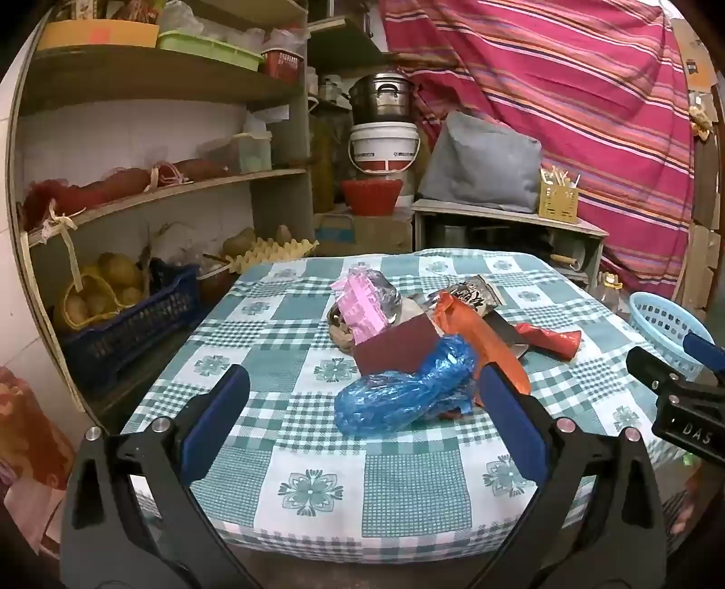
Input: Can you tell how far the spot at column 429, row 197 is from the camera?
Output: 112.7 centimeters.
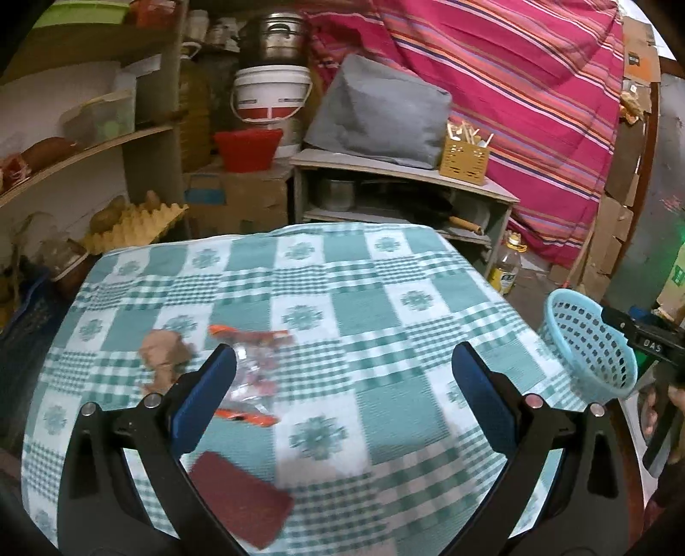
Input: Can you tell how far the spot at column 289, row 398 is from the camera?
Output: 22.8 centimeters.
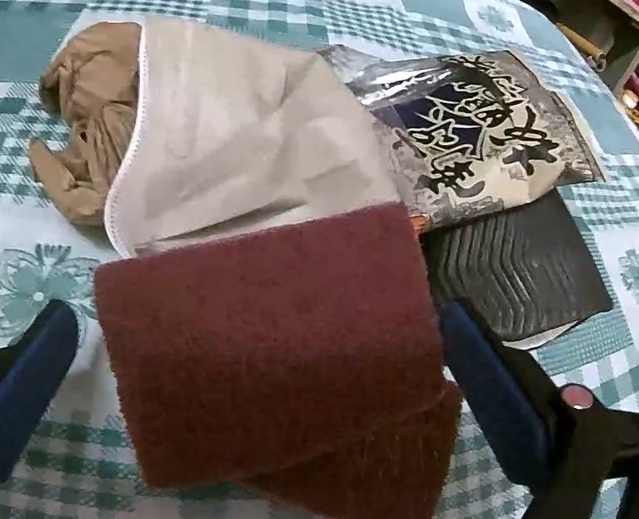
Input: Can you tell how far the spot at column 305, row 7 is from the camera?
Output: 28.1 centimeters.
